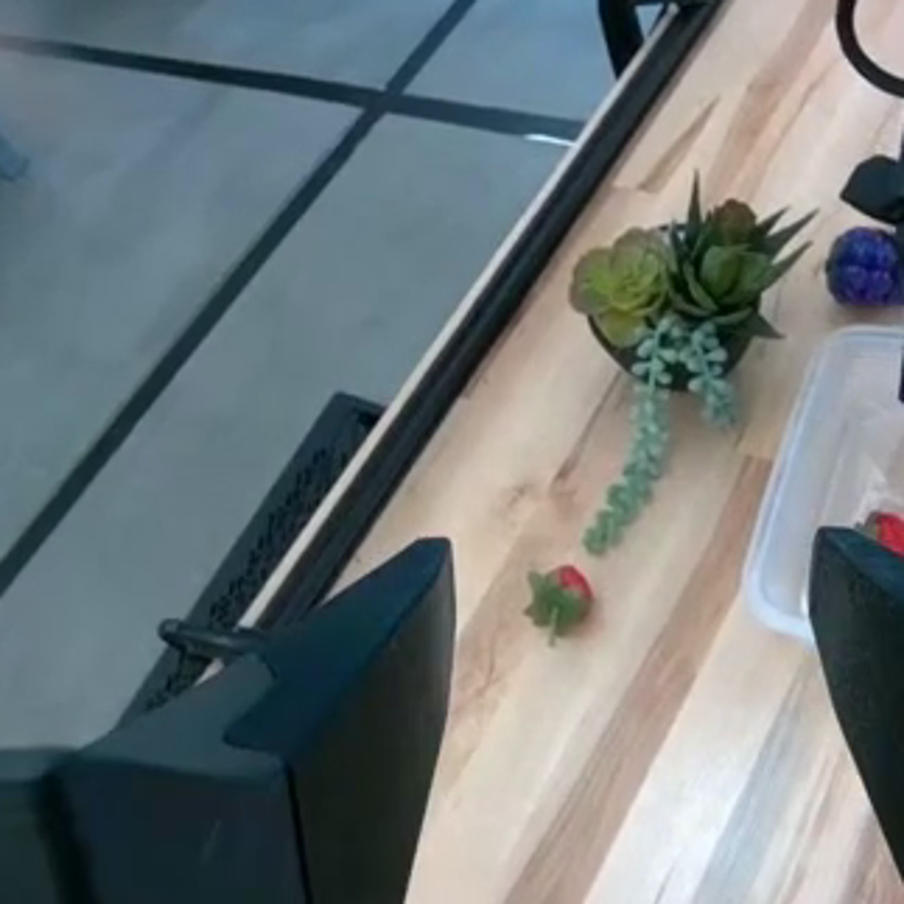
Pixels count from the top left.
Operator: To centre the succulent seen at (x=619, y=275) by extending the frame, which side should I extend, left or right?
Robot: Right.
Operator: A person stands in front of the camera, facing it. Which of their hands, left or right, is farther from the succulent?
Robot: Right.
